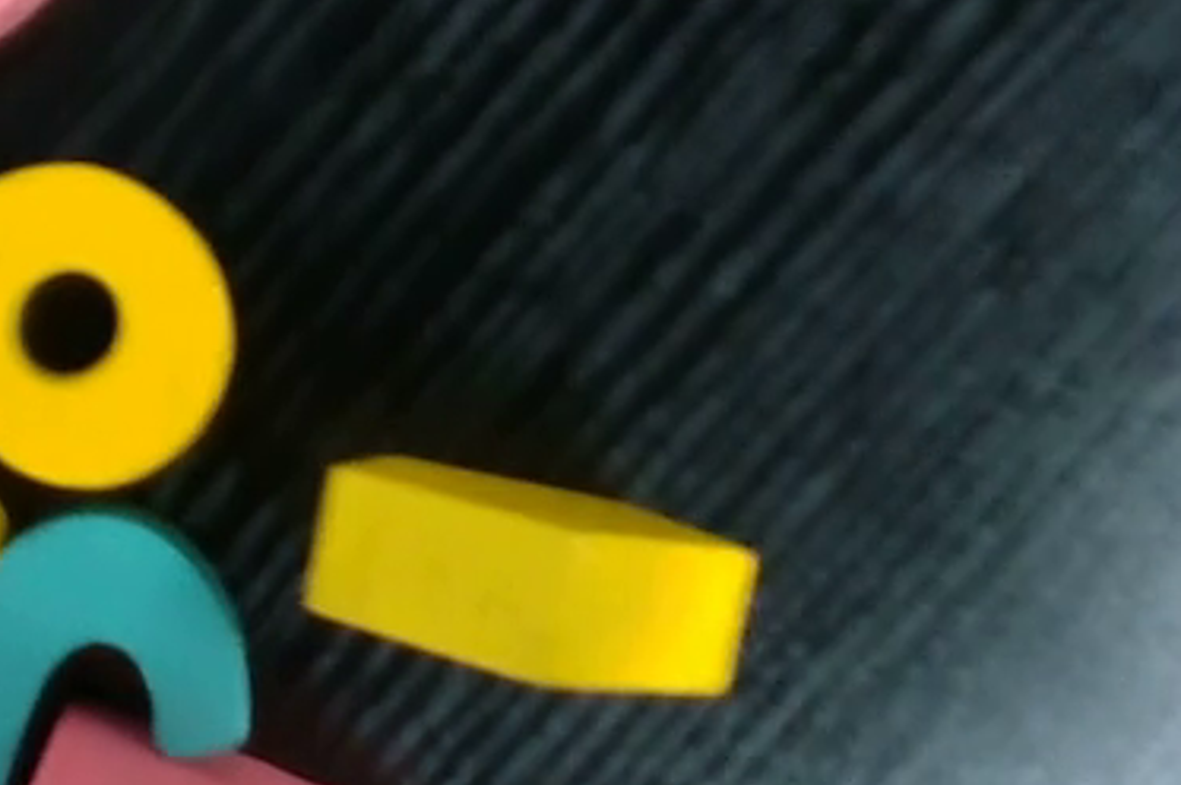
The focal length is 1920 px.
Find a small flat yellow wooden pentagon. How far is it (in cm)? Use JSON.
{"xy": [527, 574], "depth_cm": 14.7}
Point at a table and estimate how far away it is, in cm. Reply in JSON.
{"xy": [954, 172], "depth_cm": 17.2}
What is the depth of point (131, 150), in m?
0.170
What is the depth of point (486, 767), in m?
0.176
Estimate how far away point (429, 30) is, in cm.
17.0
